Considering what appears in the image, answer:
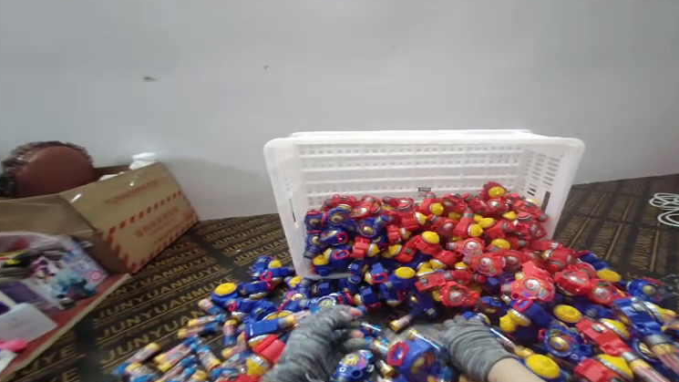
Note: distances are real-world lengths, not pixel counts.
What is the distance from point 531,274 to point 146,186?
1.127 meters

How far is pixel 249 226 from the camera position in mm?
1151

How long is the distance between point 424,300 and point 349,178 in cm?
41.5

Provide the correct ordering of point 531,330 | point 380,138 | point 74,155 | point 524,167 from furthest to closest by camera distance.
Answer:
point 74,155 > point 524,167 > point 380,138 > point 531,330

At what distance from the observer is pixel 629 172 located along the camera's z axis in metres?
1.150

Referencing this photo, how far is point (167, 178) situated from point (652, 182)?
6.623 feet

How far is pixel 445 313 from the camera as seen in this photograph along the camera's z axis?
0.536 meters

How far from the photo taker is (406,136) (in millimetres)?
607

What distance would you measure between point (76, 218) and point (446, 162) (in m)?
0.948

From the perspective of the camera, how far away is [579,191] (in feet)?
3.603

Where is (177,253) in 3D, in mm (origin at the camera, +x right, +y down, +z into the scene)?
(-507, 270, 998)

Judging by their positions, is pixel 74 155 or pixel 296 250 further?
pixel 74 155

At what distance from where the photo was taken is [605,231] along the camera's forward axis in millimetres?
749

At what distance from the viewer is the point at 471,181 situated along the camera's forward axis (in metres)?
0.726

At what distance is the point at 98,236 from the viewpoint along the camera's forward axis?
84.9 cm

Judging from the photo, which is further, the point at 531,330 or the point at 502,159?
the point at 502,159

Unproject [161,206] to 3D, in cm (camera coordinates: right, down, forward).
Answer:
(-57.3, 7.1, 105.8)

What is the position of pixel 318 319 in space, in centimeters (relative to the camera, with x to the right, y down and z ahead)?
(-2.3, 19.1, 31.7)

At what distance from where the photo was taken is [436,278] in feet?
1.702

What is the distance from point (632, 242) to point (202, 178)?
1.498 m

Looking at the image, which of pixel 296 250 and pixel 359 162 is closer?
pixel 296 250

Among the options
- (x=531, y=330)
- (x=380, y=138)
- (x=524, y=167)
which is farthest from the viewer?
(x=524, y=167)

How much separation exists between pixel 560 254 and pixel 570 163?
0.250 meters
